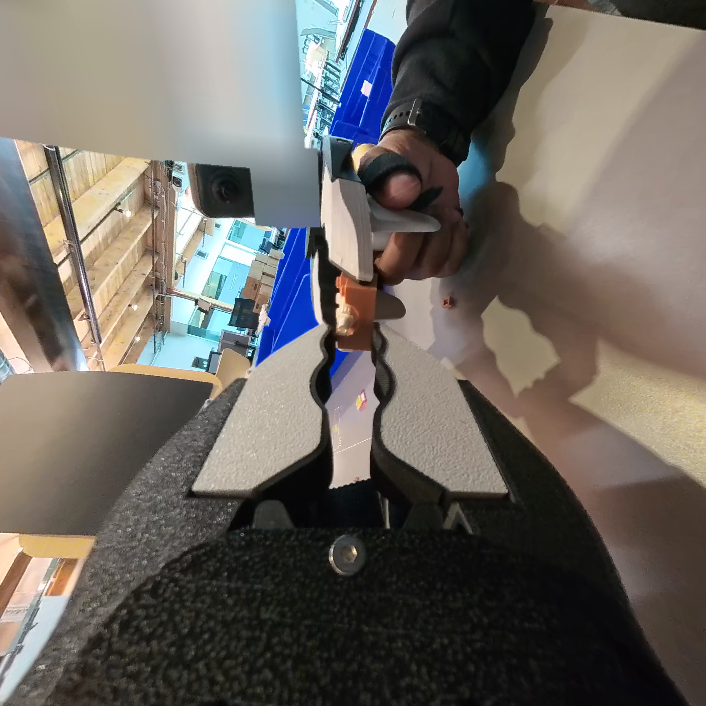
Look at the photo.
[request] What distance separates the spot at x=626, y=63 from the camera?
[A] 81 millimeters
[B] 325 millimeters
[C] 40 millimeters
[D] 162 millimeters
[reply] D
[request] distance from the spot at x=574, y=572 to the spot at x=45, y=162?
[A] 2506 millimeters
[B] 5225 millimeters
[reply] B
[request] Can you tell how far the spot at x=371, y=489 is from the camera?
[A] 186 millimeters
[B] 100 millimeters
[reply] A
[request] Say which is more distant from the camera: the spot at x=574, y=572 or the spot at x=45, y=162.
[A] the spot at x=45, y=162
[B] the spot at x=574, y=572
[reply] A
